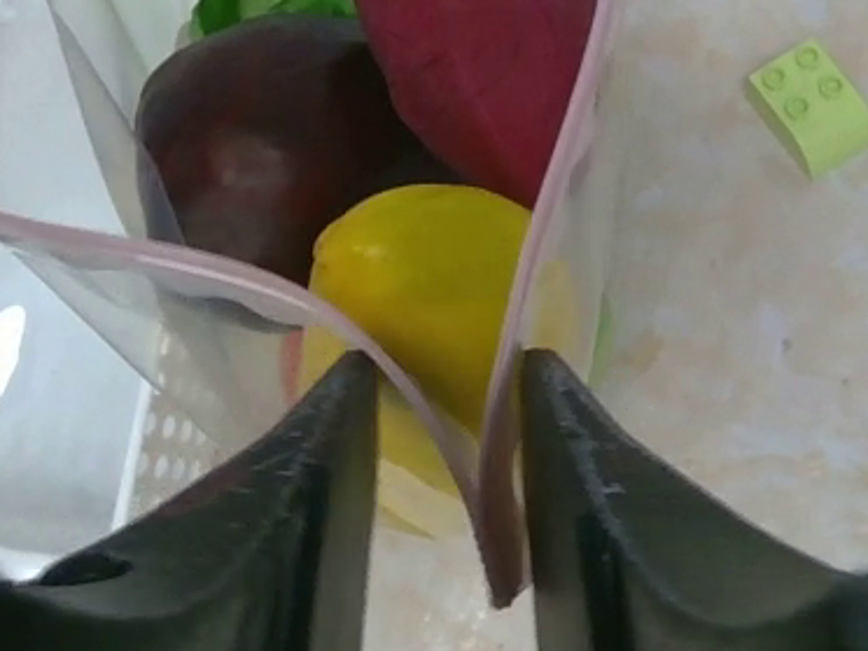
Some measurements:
If air were blown at the green block at pixel (810, 108) from the photo's middle outward, which way would the green block at pixel (810, 108) be pushed, left or right? Answer: right
If this image were rotated a full 360 degrees, on which side of the green block at pixel (810, 108) would the dark red apple be, right or left? Answer: left
Which border of the frame, left or right, lies nearest the dark red apple? Answer: left
